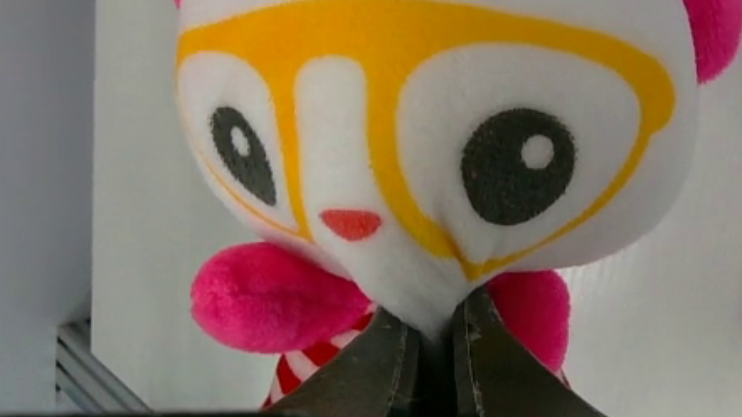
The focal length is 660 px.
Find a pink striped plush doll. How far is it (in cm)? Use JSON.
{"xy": [446, 54], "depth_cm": 9.7}
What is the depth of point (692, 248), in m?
0.263
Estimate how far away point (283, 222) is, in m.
0.116
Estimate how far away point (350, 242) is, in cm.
10.9
